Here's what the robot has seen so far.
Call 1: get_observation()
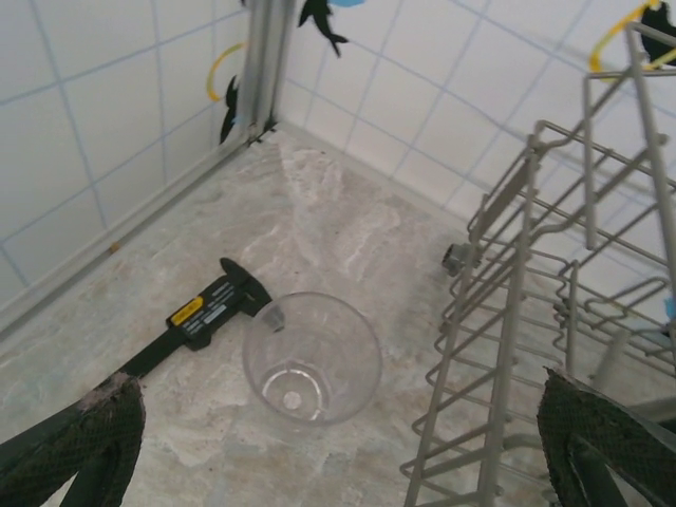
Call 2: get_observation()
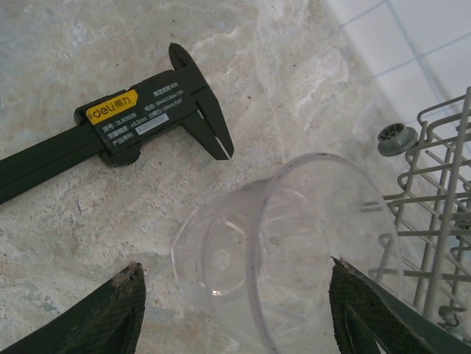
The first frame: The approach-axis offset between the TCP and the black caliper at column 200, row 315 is 19.1 centimeters.
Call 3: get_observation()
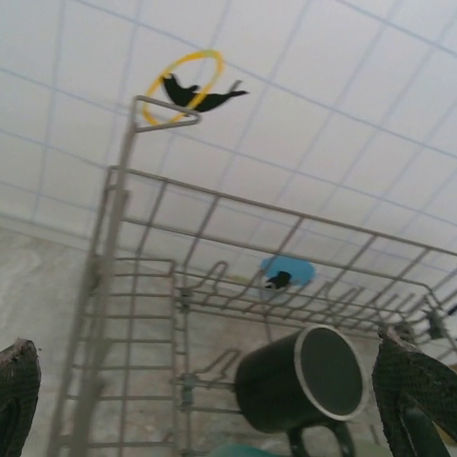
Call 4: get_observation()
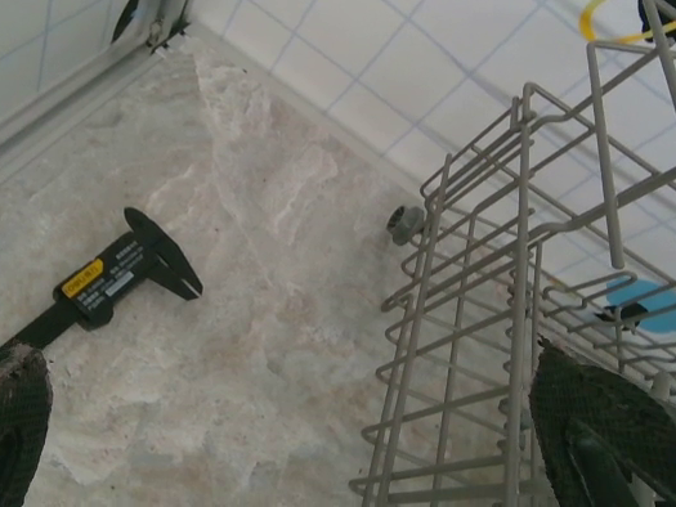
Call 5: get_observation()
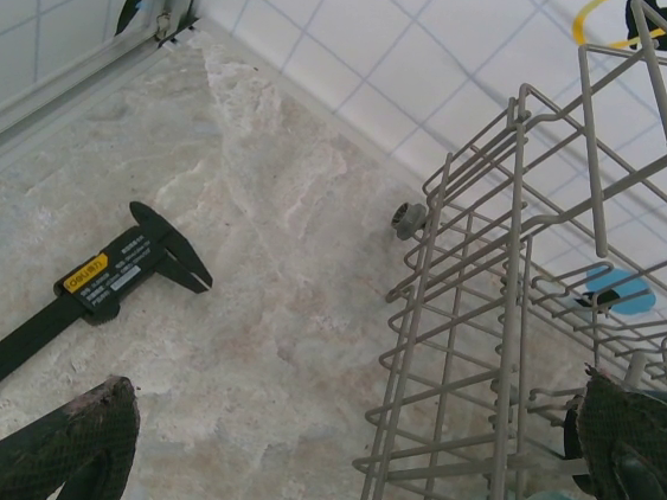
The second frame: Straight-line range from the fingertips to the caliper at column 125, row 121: 9.8 centimeters.
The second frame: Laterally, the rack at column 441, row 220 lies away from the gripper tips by 12.6 centimeters right.
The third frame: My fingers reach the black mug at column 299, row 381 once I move 7.5 centimeters right, 16.9 centimeters down and 13.8 centimeters forward.
